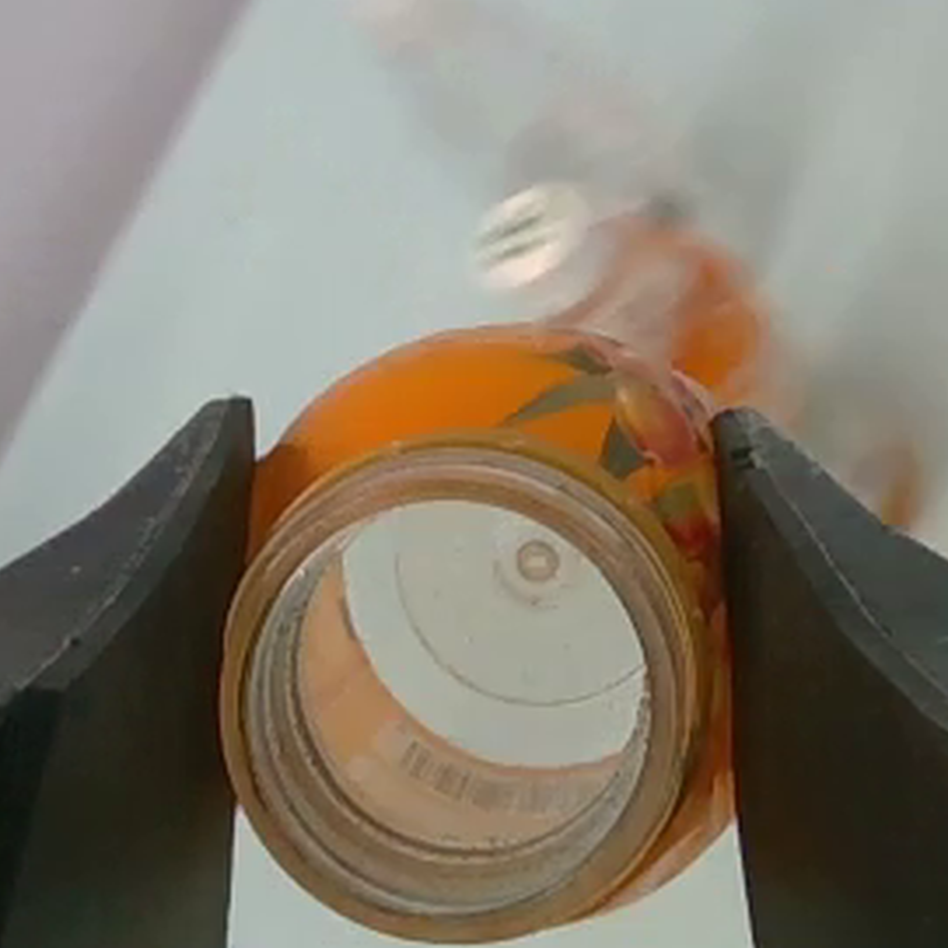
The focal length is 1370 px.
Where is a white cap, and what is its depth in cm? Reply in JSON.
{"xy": [540, 246], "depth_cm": 34.0}
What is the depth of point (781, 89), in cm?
61.0
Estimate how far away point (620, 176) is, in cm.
49.4
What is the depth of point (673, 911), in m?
0.471
